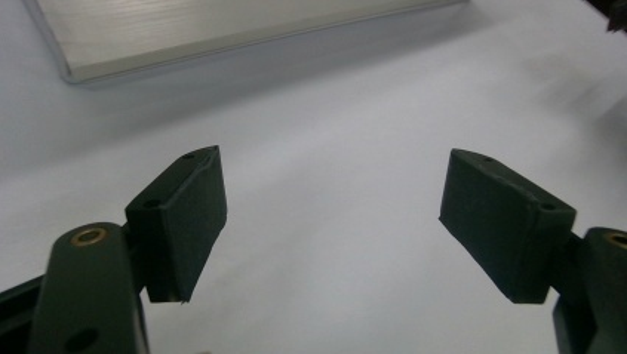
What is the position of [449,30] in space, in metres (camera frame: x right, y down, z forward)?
(0.137, -0.147, 0.320)

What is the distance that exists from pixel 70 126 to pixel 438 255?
0.219m

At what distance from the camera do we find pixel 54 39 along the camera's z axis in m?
0.172

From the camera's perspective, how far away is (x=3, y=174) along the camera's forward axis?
0.487ft

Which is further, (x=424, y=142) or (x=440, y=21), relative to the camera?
(x=440, y=21)

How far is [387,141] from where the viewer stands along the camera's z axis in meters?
0.227

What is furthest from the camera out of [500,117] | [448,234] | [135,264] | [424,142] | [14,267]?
[500,117]

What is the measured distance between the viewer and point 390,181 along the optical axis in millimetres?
211

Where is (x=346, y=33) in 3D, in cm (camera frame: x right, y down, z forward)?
(2.7, -12.1, 27.0)

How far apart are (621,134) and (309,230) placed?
0.351 metres

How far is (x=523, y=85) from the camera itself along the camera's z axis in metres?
0.312

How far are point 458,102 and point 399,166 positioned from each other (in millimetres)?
98

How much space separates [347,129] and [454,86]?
0.404 ft

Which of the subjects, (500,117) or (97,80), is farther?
(500,117)

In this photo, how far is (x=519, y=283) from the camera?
0.257ft

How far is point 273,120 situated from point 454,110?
0.501ft

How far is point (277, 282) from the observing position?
6.35 inches

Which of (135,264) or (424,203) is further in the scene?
(424,203)

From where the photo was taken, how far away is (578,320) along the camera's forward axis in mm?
66

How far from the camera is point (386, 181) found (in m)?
0.210

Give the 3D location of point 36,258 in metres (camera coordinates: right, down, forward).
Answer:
(-0.119, 0.035, 0.137)

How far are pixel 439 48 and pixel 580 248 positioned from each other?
0.898 feet

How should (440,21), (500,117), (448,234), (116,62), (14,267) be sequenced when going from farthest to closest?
(440,21) → (500,117) → (448,234) → (116,62) → (14,267)
